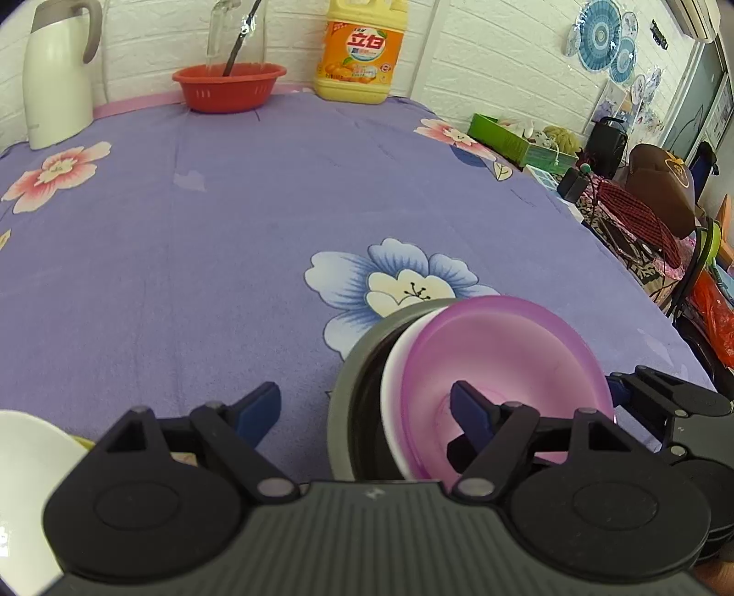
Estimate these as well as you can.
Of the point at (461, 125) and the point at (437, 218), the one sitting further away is the point at (461, 125).
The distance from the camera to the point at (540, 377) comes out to 0.155m.
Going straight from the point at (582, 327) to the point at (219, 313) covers 0.273m.
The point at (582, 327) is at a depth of 0.252m.
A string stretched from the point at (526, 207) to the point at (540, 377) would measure 0.296m.
